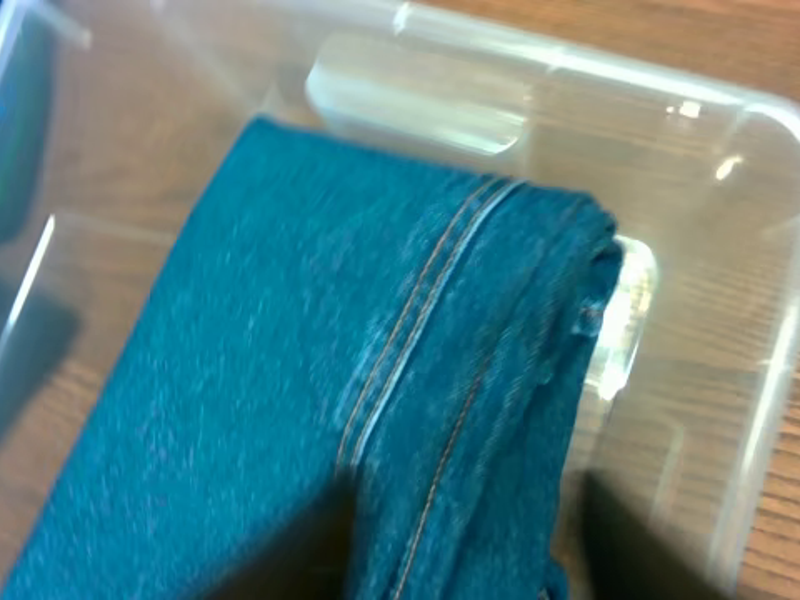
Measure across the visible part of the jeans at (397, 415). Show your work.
Real span: about 18.5 cm
Opposite edges: (122, 356), (566, 452)
Apparent span = sqrt((566 - 122)^2 + (452 - 356)^2) = 454 px
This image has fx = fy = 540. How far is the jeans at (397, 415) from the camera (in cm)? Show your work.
Depth = focal length * real span / apparent span = 540 * 18.5 / 454 = 22.0 cm
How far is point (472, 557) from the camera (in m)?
0.18
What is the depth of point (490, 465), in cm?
18.4
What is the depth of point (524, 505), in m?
0.19
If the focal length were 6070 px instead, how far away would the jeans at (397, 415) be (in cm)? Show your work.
Depth = focal length * real span / apparent span = 6070 * 18.5 / 454 = 247.3 cm
